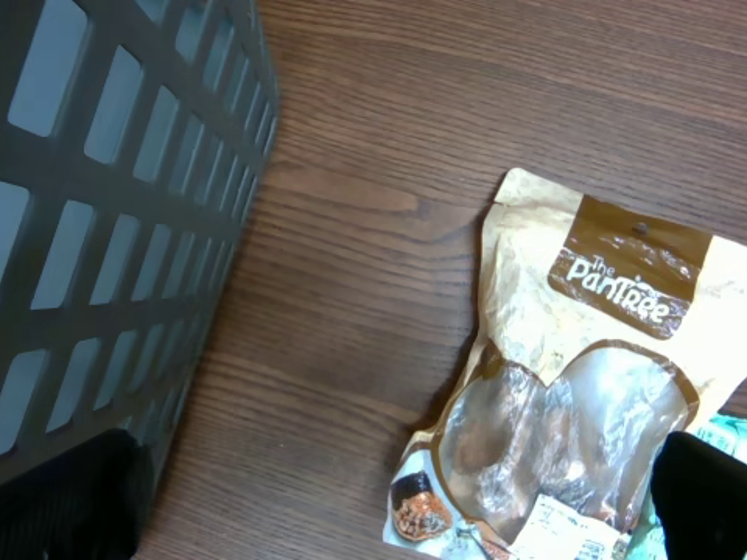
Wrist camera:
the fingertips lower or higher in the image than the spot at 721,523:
higher
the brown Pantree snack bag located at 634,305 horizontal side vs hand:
right
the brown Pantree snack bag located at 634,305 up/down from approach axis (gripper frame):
down: 5 centimetres
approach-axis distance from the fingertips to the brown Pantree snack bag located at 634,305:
16 centimetres
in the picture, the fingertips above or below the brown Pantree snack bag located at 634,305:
below
